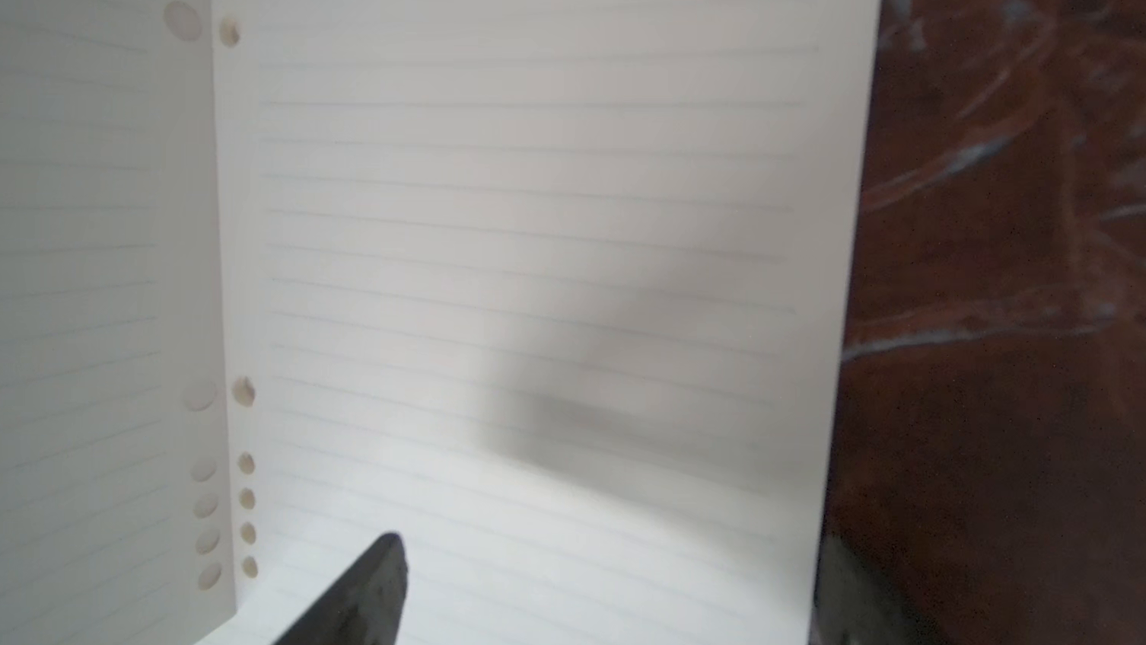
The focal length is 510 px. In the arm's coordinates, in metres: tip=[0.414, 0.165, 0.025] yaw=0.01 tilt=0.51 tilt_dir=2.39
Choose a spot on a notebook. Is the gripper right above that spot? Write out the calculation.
Notebook: at (383, 109)
Where the gripper would land: (630, 522)
Gap right in the image: about -0.055 m
Gap up in the image: about 0.079 m
Image right, in the arm's axes = (cos(yaw), sin(yaw)) = (cos(0.01), sin(0.01)) = (1.000, 0.010)
Image up, in the arm's axes = (-sin(yaw), cos(yaw)) = (-0.010, 1.000)
Move = gap right * image right + gap up * image up = -0.055 * (1.000, 0.010) + 0.079 * (-0.010, 1.000) = (-0.056, 0.078) m
Goal = tip + move = (0.414, 0.165) + (-0.056, 0.078) = (0.358, 0.243) m
Length of the move = sqrt((-0.056)^2 + 0.078^2) = 0.096 m
Lined up (within 0.02 m)? 0.096 >= 0.02, so no
